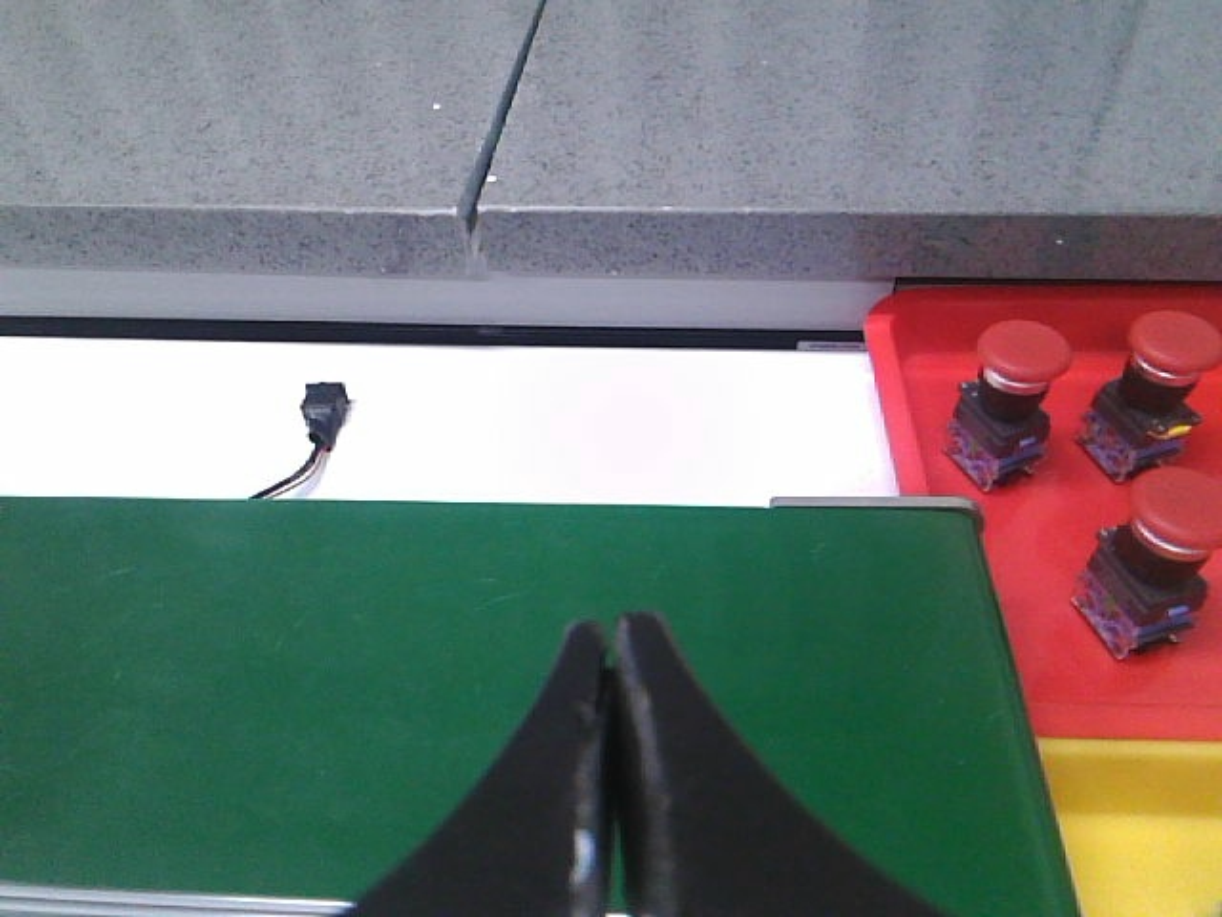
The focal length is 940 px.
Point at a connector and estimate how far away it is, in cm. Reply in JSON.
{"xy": [325, 409], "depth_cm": 48.7}
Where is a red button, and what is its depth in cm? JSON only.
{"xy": [1024, 352], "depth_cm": 40.0}
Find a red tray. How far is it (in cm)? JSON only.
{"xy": [1041, 520], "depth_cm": 43.1}
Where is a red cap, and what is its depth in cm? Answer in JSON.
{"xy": [1177, 501], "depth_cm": 34.2}
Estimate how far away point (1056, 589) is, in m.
0.406
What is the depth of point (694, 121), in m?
0.519
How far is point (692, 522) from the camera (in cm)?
35.5
